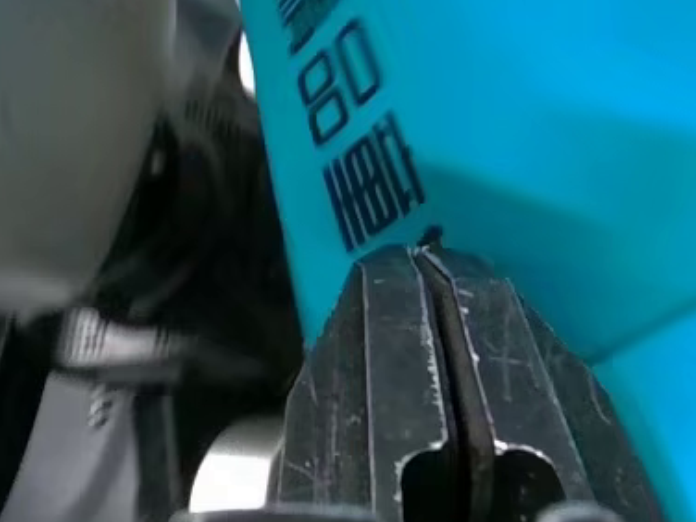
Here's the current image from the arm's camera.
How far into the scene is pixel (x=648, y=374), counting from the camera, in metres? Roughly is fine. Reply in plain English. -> The distance from the camera to pixel (x=648, y=374) is 0.09 m.
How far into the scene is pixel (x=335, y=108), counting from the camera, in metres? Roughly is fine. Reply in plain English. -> The distance from the camera to pixel (x=335, y=108) is 0.13 m.
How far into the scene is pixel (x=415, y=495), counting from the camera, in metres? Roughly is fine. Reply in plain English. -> The distance from the camera to pixel (x=415, y=495) is 0.06 m.
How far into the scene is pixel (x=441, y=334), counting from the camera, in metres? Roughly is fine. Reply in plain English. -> The distance from the camera to pixel (x=441, y=334) is 0.07 m.
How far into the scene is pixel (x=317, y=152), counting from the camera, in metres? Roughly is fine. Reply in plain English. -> The distance from the camera to pixel (x=317, y=152) is 0.13 m.
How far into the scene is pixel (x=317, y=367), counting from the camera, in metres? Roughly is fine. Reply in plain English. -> The distance from the camera to pixel (x=317, y=367) is 0.07 m.
